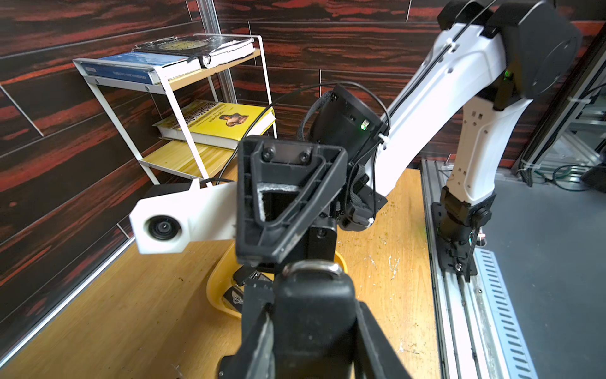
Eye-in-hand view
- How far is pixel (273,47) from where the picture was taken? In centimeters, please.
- about 64.7 cm
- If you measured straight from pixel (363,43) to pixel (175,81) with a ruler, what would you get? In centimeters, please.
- about 48.1 cm
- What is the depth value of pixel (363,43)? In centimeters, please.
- about 57.6 cm
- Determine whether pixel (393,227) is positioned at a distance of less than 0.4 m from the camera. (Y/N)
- N
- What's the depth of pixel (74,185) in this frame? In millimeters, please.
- about 424 mm
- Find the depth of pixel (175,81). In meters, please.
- about 0.341 m
